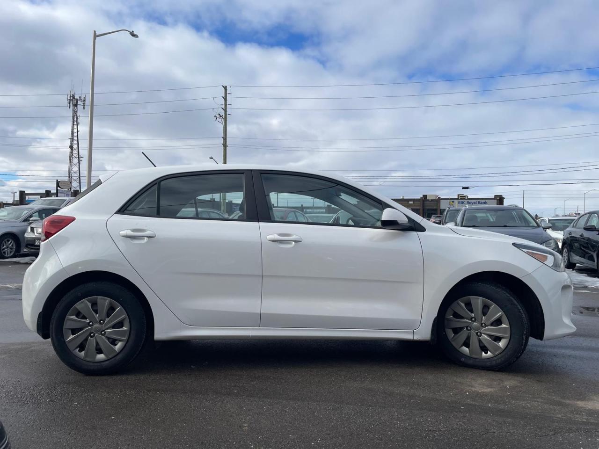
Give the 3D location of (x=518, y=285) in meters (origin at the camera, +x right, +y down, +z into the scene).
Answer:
(1.83, 0.51, 4.07)

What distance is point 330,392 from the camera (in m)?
3.52

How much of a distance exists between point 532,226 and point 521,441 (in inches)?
324

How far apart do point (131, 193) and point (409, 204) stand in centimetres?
5516

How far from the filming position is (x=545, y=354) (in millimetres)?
4582

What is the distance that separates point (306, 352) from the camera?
15.0 feet

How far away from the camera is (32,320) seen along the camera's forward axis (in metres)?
3.77

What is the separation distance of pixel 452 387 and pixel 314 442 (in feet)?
4.44

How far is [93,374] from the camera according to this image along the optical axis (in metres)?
3.79

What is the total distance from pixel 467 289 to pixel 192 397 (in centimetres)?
227

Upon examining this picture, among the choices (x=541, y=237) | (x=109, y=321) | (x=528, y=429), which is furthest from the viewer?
(x=541, y=237)

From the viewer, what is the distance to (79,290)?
3.73m

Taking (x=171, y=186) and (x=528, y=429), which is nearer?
(x=528, y=429)

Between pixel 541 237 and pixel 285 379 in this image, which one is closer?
pixel 285 379

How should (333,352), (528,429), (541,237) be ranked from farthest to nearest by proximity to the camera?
(541,237)
(333,352)
(528,429)

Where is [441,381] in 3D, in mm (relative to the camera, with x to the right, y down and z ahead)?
(1083, 1204, 3734)

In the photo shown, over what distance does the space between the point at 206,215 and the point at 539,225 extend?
27.7ft

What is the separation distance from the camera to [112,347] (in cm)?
376

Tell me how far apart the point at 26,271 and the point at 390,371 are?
3035 millimetres

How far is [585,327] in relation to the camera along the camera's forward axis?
5.82 metres

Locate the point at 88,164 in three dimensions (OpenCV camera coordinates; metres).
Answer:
(-9.50, -2.70, 21.95)

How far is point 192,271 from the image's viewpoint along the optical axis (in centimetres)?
378
